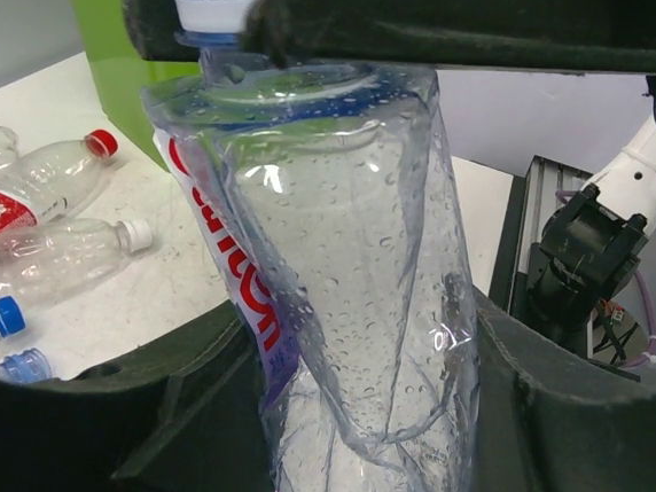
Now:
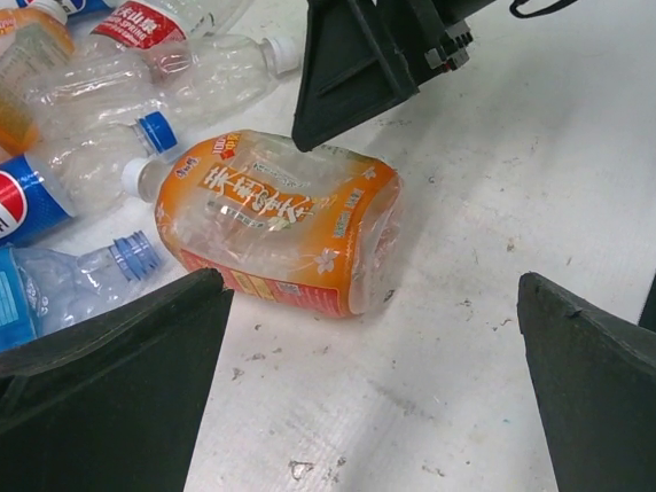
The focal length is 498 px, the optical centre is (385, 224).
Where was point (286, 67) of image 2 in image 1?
[139, 245]
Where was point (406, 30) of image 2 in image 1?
hidden
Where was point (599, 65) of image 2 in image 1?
hidden
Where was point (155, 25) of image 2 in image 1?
[4, 209]
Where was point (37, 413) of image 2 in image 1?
on the gripper
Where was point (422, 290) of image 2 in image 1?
hidden
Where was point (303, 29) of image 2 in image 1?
[157, 212]
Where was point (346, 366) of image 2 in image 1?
out of view
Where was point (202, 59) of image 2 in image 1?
[55, 242]
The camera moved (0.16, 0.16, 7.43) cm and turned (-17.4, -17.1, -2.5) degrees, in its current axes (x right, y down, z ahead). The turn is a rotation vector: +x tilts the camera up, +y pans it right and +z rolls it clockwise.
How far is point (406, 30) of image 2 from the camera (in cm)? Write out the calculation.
Same point in image 1: hidden, so can't triangulate
Depth by eye ≈ 26.8 cm
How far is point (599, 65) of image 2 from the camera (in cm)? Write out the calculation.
Same point in image 1: hidden, so can't triangulate
Depth by eye ≈ 45.4 cm
